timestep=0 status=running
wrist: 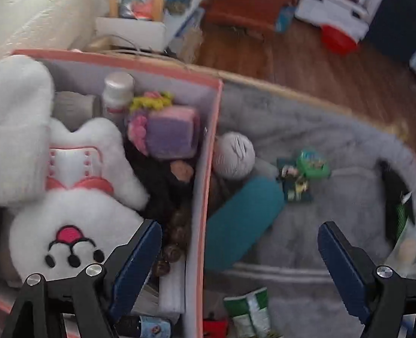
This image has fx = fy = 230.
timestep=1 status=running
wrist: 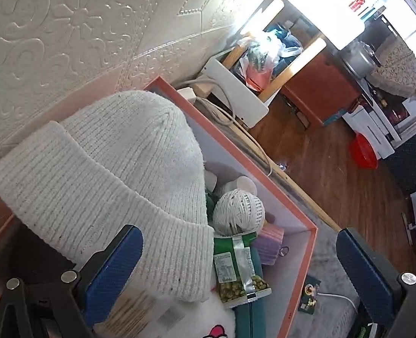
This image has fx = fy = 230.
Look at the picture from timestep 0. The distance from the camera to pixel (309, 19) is 160.3 cm.
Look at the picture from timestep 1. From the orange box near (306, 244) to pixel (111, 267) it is 31.8 cm.
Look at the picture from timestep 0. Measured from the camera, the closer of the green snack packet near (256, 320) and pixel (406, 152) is the green snack packet near (256, 320).
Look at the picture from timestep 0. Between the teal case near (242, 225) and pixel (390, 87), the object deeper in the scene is pixel (390, 87).
